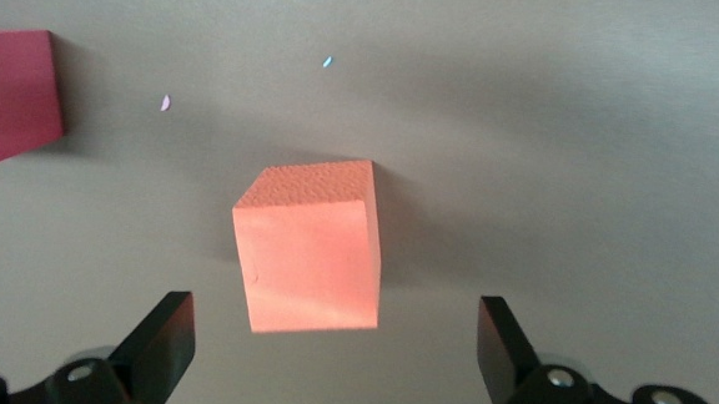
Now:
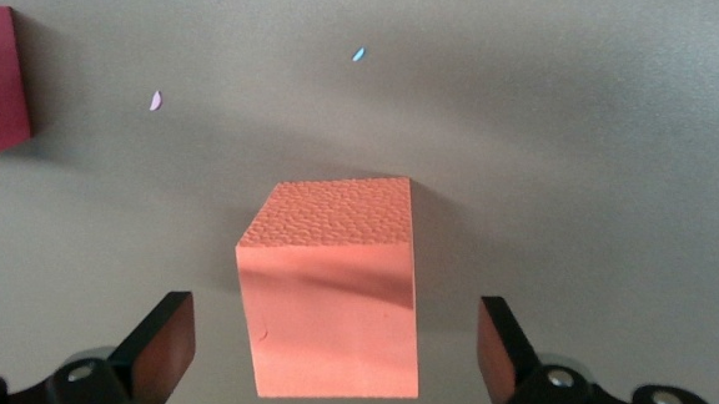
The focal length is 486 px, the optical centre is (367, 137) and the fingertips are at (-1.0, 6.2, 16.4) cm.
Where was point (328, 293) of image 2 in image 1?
[304, 243]
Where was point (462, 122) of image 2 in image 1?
[413, 114]
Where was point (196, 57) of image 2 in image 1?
[198, 67]
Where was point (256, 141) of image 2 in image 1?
[247, 134]
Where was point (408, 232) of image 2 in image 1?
[366, 197]
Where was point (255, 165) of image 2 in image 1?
[246, 153]
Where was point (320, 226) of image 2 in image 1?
[297, 193]
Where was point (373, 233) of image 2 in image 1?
[338, 196]
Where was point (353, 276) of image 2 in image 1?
[323, 228]
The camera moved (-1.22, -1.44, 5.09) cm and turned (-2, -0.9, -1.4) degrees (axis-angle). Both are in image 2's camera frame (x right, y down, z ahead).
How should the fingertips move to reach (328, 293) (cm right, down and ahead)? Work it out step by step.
Match in image 1: (304, 243)
Lens distortion: small
Without the rotation = (304, 243) rotated by (2, 0.9, 1.4) degrees = (310, 224)
Shift in y = 224 - 293 = -69 px
Pixels from centre = 224 - 137 = 87 px
Depth = (focal length * move down - pixels from centre * move ahead) / shift = (486 * (-1.44) - 87 * 5.09) / (-69) = (-699.84 - 442.83) / (-69) = -1142.67 / (-69) = 16.6 cm
Right of the camera = (x - centre x) * depth / focal length = (328 - 367) * 16.6 / 486 = -1.3 cm
Down from the camera = (y - centre y) * depth / focal length = (293 - 137) * 16.6 / 486 = 5.3 cm
Offset = (right, down, depth) - fingertips = (-1.3, 5.3, 16.6) - (-1.0, 6.2, 16.4) = (-0.3, -0.9, 0.2) cm
Is that point where the fingertips would close? yes
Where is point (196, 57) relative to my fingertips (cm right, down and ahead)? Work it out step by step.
Match in image 1: (198, 67)
Lens distortion: small, but the point shifts too little to triangulate reliably
Estimated depth: about 20.4 cm
Right of the camera = (x - centre x) * depth / focal length = (196 - 367) * 20.4 / 486 = -7.2 cm
Down from the camera = (y - centre y) * depth / focal length = (57 - 137) * 20.4 / 486 = -3.4 cm
Offset = (right, down, depth) - fingertips = (-7.2, -3.4, 20.4) - (-1.0, 6.2, 16.4) = (-6.2, -9.6, 4.0) cm
Is that point where the fingertips would close? no
